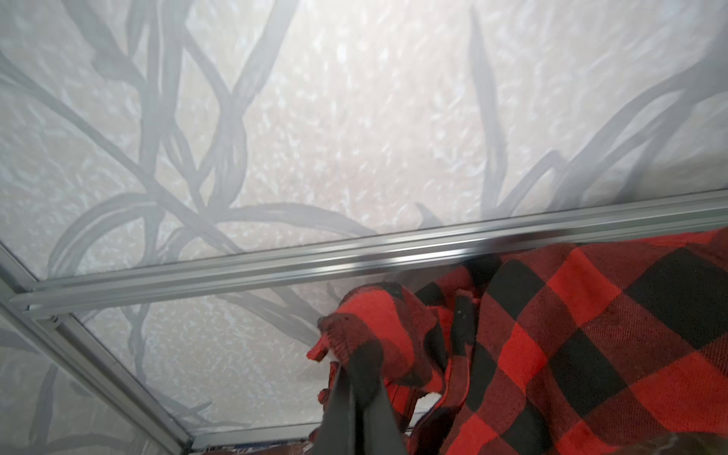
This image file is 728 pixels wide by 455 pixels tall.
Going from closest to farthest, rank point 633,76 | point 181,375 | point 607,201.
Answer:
point 633,76, point 607,201, point 181,375

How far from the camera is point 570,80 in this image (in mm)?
247

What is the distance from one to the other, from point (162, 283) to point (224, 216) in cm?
10.5

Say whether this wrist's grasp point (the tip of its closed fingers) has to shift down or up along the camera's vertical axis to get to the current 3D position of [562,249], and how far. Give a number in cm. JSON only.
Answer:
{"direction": "up", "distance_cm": 3.5}

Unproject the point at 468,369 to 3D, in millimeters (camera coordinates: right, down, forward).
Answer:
(76, 95, 183)

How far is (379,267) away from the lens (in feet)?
1.008

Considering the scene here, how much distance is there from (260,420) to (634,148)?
72.2cm

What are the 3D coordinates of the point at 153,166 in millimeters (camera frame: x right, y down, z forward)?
(-223, -60, 272)

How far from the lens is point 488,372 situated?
0.579 feet

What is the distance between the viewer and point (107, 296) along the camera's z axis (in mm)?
310

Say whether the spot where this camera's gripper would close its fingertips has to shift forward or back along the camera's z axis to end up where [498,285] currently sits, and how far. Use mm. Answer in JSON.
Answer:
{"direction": "forward", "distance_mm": 107}

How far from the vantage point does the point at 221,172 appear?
0.914ft

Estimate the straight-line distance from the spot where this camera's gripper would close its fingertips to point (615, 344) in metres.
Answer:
0.152

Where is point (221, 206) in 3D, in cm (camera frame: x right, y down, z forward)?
(-16.4, -2.2, 29.8)

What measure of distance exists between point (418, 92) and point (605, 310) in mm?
213

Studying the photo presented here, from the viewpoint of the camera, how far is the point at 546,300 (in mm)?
175

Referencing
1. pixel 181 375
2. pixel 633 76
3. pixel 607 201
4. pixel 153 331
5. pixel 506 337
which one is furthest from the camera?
pixel 181 375

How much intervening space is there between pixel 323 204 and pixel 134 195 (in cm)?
21.1

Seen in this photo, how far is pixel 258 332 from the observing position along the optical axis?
401 millimetres

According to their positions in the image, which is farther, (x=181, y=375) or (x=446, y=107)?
(x=181, y=375)

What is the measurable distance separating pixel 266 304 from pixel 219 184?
0.581 ft

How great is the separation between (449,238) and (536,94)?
159mm

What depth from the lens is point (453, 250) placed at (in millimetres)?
300

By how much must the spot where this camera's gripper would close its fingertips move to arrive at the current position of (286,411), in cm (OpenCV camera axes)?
(-15.2, 29.7, 41.9)

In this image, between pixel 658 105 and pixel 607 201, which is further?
pixel 607 201

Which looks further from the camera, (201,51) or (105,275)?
(105,275)

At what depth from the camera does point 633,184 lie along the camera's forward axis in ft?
0.984
